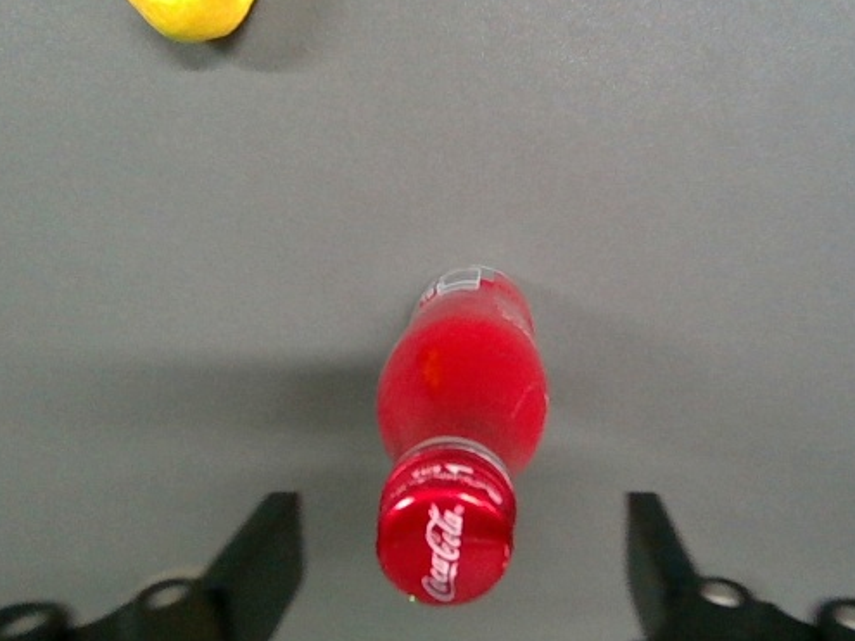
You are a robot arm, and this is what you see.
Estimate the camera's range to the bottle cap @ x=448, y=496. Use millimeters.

Approx. 119 mm.

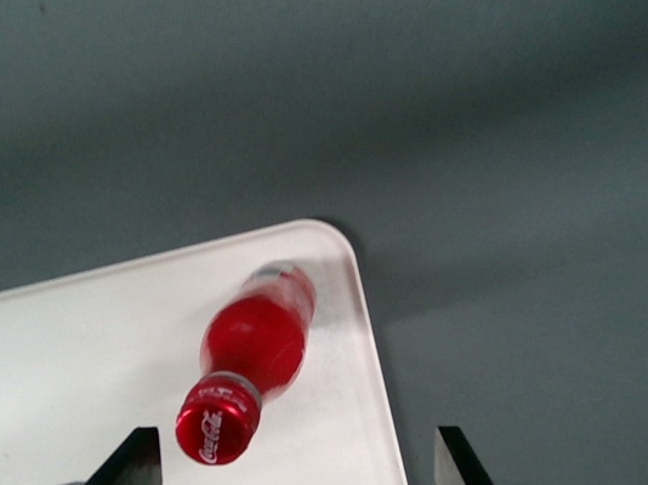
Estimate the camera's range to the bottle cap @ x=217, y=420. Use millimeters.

Approx. 174 mm.

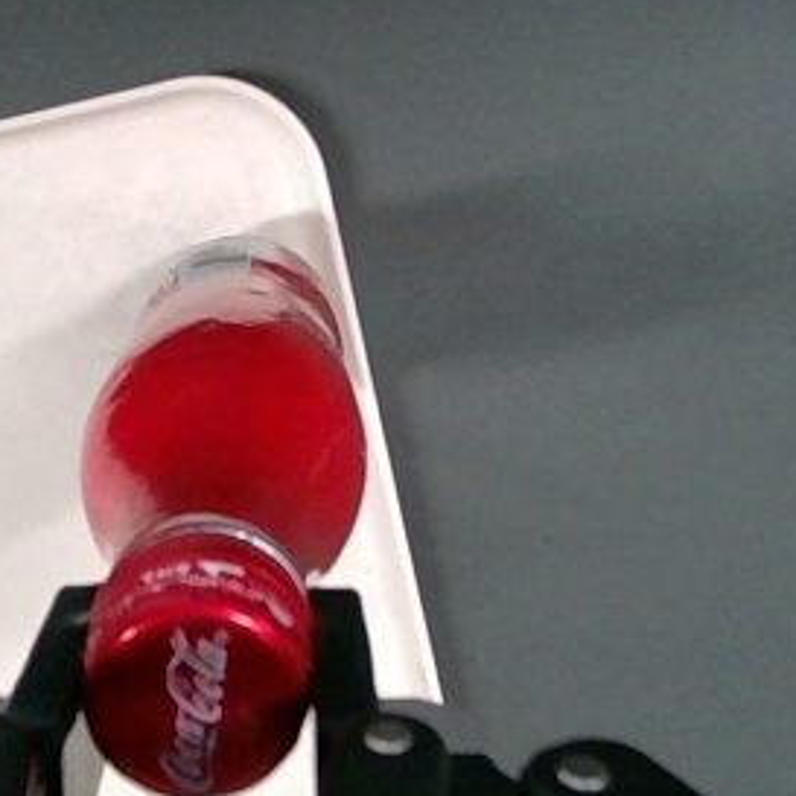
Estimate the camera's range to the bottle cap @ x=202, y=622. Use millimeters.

Approx. 122 mm.

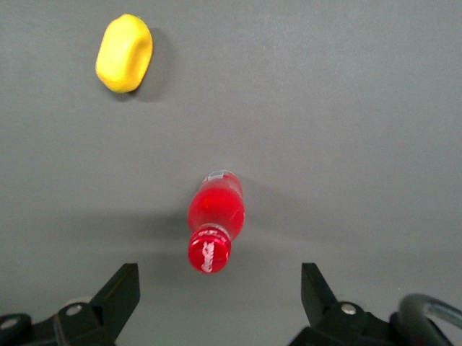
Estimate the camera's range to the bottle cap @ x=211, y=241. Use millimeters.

Approx. 170 mm.

